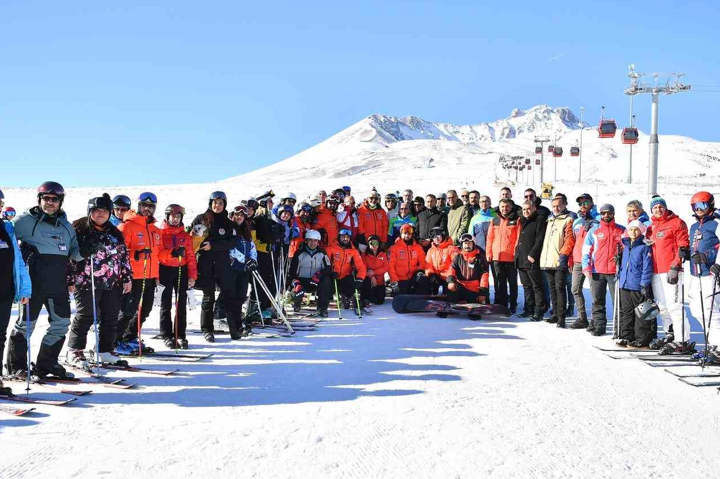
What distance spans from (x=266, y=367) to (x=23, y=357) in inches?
89.7

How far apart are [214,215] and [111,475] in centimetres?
449

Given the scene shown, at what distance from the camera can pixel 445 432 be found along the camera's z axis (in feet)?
13.6

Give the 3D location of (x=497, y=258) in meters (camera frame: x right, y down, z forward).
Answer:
(2.33, 0.33, 9.95)

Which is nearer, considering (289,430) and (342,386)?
(289,430)

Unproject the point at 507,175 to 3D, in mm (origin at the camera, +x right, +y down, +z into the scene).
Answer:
(19941, -8591, 79990)

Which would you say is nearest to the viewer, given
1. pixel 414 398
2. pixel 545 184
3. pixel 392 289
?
pixel 414 398

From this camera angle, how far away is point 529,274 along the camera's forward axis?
31.0 ft

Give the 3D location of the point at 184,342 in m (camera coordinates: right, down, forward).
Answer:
(-2.13, 1.25, 7.13)

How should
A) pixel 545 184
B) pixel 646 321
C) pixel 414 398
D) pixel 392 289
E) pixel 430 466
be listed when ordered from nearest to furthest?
pixel 430 466, pixel 414 398, pixel 646 321, pixel 392 289, pixel 545 184

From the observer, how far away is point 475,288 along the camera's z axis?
10112mm

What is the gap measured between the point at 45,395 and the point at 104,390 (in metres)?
0.46

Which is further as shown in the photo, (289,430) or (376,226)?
(376,226)

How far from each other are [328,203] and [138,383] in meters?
6.26

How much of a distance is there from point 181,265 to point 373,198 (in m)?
5.42

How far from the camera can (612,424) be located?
4.38 meters

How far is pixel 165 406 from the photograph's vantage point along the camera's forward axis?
4.74 metres

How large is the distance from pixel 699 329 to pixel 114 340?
7.74m

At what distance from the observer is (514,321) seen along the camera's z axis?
30.5ft

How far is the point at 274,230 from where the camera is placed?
920 centimetres

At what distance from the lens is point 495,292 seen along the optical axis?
33.7 ft

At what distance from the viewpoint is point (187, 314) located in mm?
9941
